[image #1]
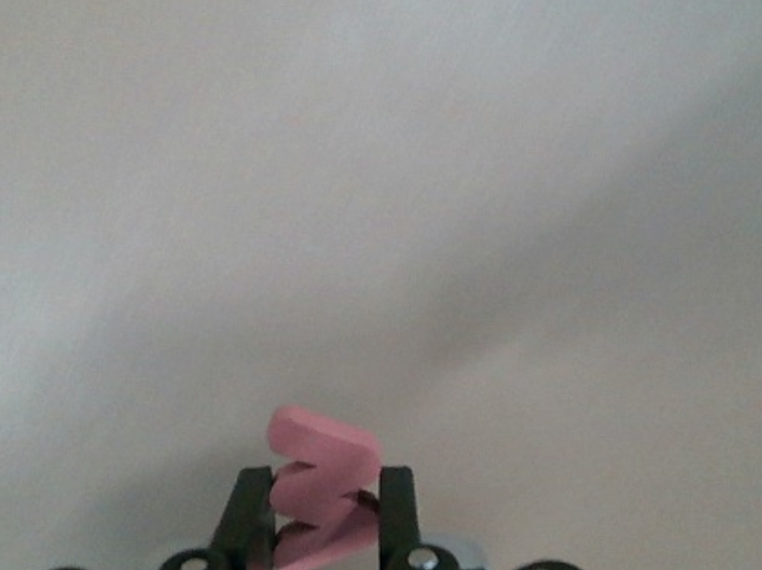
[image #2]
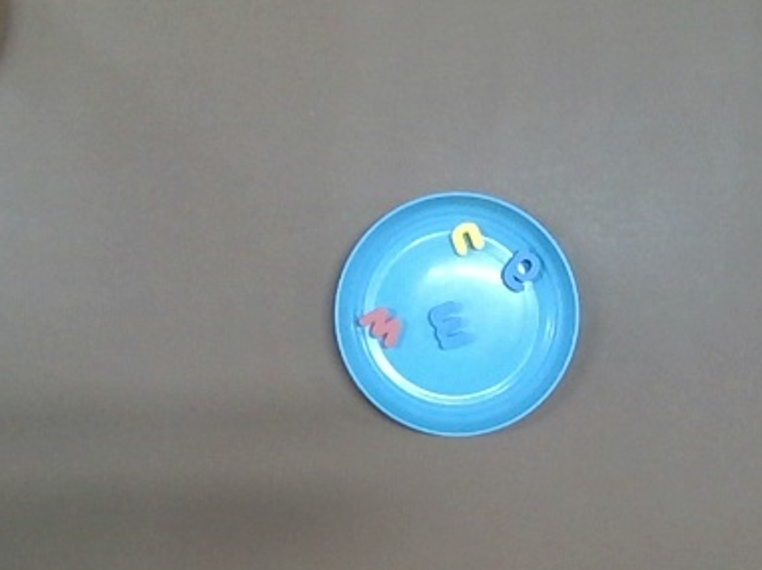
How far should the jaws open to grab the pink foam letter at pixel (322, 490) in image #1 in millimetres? 21
